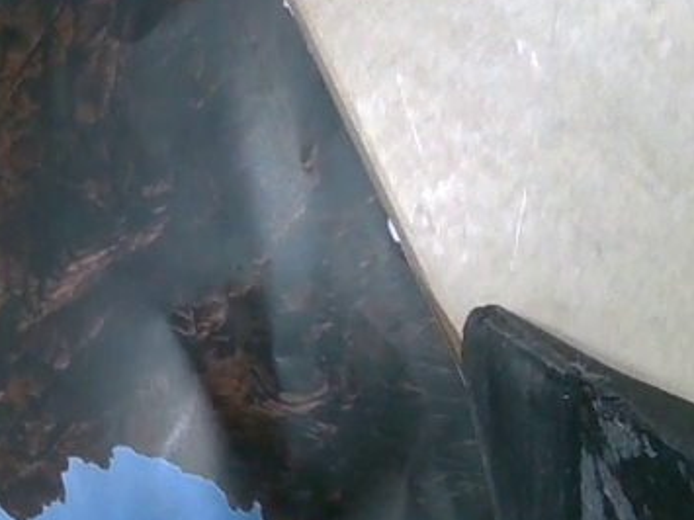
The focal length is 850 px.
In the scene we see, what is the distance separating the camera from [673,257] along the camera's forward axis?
5.85 inches

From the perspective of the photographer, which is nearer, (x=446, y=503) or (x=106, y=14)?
(x=446, y=503)

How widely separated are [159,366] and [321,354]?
0.036m

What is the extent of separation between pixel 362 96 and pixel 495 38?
1.05 inches

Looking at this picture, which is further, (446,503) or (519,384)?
(446,503)

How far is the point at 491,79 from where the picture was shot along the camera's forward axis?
15.9 centimetres

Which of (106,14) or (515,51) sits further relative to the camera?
(106,14)

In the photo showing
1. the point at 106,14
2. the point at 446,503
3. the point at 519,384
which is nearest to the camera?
the point at 519,384

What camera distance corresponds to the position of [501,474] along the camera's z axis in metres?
0.138

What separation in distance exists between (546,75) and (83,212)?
0.331ft

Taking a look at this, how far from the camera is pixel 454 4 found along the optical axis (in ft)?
0.532

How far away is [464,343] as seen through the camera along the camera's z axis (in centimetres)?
15.6

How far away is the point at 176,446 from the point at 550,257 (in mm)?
83

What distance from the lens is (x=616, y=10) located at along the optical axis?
15.3 cm

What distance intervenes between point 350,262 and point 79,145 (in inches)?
2.75

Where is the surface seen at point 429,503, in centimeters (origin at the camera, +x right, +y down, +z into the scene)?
(1.4, 4.4, 15.8)

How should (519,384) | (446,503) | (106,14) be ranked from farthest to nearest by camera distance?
1. (106,14)
2. (446,503)
3. (519,384)

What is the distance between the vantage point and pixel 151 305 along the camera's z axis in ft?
0.583

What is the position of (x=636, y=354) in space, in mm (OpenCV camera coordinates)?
(47, 16, 149)

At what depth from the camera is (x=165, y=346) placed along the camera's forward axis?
176mm

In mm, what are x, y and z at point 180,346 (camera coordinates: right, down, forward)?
(-35, 18, 175)

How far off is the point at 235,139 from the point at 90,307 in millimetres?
50

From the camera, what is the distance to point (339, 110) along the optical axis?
0.168 meters
